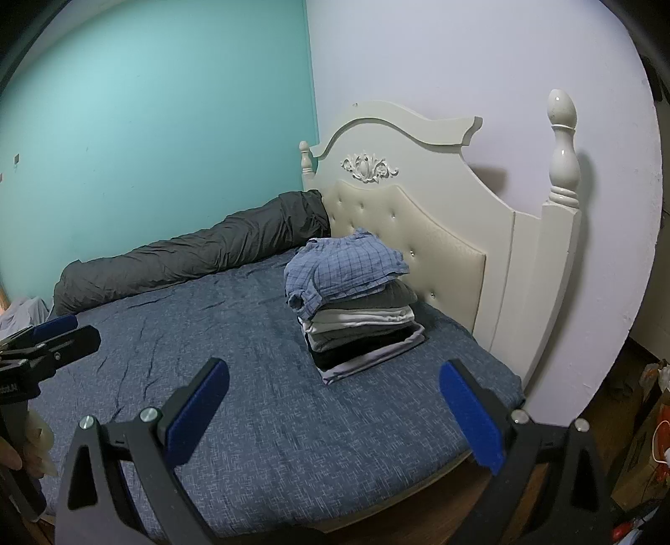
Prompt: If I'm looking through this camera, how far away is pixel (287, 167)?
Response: 142.7 centimeters

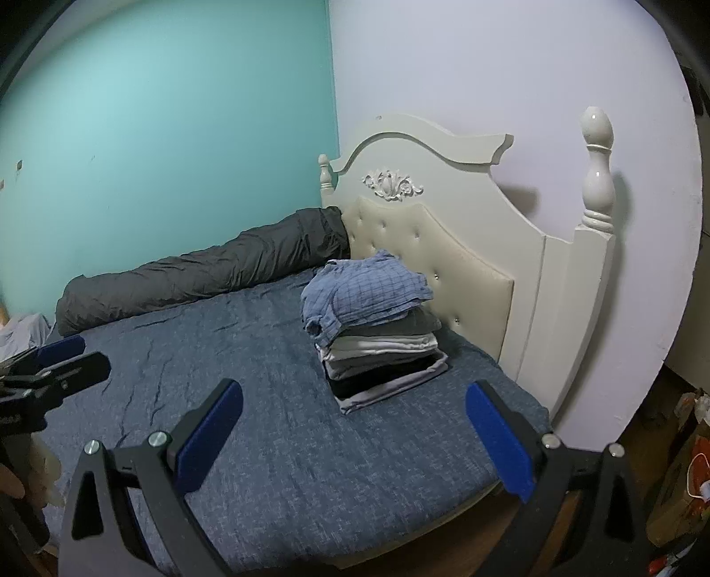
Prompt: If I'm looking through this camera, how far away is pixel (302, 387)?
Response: 63.2 centimeters

